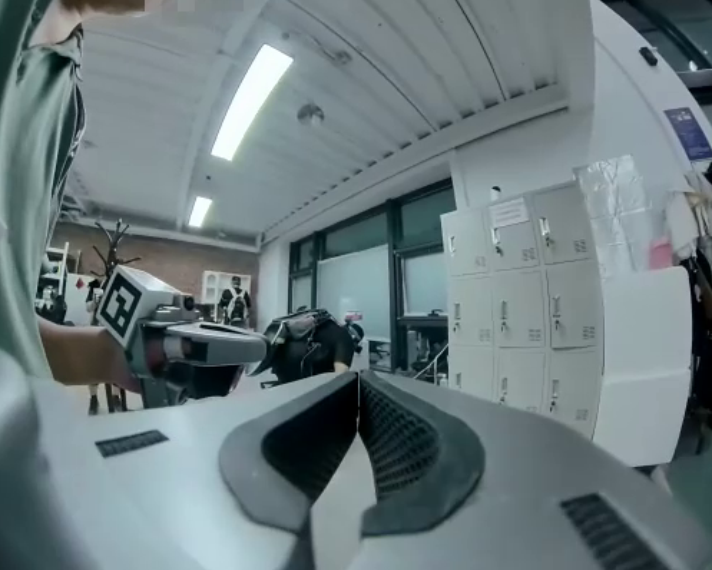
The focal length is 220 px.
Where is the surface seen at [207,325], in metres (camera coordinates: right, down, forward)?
(-0.179, 0.052, 0.232)

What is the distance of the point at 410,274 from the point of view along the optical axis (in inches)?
97.26

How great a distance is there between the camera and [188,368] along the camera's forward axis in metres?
0.21

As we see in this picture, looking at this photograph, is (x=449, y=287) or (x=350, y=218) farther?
(x=350, y=218)

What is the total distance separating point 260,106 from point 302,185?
1723 millimetres

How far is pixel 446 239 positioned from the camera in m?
1.38

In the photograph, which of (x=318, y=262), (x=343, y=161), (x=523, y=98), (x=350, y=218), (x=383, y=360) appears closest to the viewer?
(x=523, y=98)

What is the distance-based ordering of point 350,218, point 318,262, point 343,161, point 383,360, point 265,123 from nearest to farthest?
1. point 265,123
2. point 343,161
3. point 383,360
4. point 350,218
5. point 318,262

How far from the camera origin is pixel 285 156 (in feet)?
7.11

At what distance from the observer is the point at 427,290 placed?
230.6 centimetres

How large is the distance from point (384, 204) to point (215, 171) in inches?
89.68

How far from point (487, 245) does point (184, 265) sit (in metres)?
5.05

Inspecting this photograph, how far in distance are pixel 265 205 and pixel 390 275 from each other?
2.44 metres

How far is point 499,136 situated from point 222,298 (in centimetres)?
485.4

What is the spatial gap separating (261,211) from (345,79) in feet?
9.41

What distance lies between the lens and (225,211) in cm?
341.7

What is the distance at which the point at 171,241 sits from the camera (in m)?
3.60

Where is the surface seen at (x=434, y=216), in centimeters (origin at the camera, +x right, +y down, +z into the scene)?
(91.7, -78.3, 233.6)

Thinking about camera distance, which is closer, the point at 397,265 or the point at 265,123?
the point at 265,123

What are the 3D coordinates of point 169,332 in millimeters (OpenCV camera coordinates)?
(-188, 52, 180)

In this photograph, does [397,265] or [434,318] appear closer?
[434,318]

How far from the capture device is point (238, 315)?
3.76 metres

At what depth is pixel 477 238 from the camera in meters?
1.22
